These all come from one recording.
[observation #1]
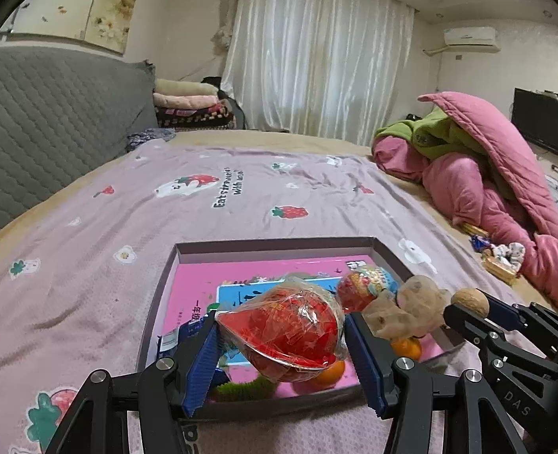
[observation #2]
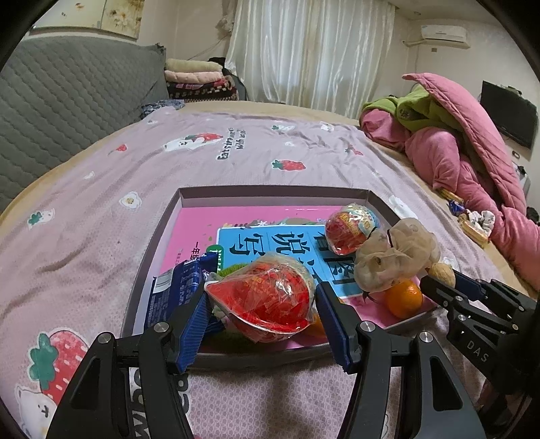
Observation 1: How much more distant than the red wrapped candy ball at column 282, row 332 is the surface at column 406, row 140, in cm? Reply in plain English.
It's 79.7 cm deeper.
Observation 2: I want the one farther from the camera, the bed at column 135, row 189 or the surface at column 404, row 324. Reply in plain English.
It would be the bed at column 135, row 189.
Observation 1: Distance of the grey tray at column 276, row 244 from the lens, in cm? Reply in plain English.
34.3 cm.
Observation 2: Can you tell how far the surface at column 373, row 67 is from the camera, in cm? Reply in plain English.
About 193.0 cm.
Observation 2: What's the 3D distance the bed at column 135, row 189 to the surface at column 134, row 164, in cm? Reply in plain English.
Roughly 11.7 cm.
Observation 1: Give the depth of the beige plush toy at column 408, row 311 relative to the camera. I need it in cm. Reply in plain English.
Close to 17.5 cm.
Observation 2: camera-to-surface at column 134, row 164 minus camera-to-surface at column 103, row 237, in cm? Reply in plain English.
15.4 cm more distance.
